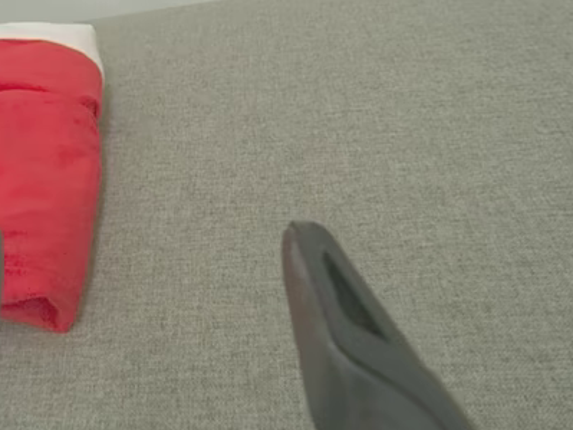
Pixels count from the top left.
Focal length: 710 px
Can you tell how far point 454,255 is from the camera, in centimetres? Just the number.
25
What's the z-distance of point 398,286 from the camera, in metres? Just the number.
0.24
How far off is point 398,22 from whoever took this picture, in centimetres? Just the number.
38
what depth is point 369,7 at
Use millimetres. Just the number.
401
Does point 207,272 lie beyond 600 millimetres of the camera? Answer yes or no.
No
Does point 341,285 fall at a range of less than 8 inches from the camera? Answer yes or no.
Yes
